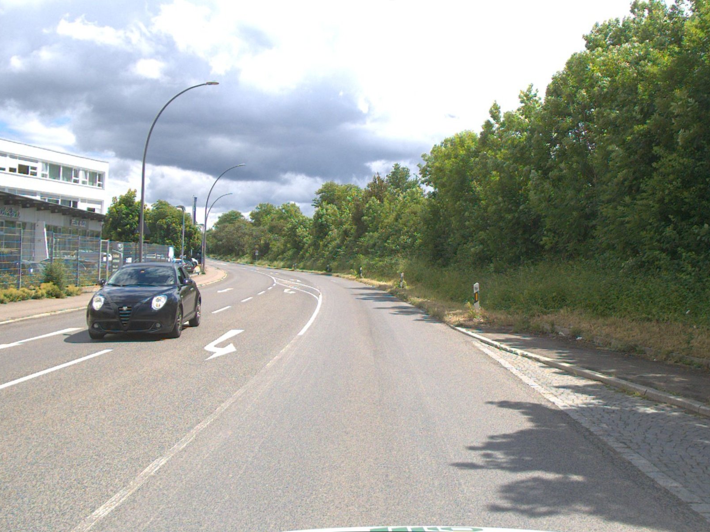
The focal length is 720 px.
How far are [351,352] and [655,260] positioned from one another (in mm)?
8156

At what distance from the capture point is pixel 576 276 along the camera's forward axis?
766 inches

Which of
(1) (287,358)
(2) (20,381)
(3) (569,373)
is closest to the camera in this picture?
(2) (20,381)

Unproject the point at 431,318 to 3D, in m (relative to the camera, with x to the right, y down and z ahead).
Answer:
(2.23, 1.44, 20.76)

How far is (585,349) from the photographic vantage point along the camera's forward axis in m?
12.8

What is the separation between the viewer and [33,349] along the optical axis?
12411 mm

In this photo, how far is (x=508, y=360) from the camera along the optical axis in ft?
38.2

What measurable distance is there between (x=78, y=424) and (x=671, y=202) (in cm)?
1359

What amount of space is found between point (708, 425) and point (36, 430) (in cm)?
638

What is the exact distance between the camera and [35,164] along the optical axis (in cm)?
6964

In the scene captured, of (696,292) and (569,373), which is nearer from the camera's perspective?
(569,373)

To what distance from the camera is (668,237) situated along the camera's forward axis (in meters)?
14.9

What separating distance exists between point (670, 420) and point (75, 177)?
76185 mm

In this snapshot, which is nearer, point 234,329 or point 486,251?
point 234,329

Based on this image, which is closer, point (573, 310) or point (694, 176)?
point (694, 176)

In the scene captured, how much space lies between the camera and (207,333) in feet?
50.1

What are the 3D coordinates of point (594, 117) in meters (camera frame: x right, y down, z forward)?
(6.86, -4.05, 20.17)

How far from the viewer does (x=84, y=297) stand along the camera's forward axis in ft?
87.0

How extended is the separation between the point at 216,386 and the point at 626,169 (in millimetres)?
11724

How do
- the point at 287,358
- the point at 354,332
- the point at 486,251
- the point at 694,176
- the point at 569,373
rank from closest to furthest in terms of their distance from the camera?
the point at 569,373, the point at 287,358, the point at 694,176, the point at 354,332, the point at 486,251

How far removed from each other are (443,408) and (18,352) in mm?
7797

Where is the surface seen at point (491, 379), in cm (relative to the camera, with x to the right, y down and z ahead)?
(185, 146, 960)

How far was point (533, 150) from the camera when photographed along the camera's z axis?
75.0 feet
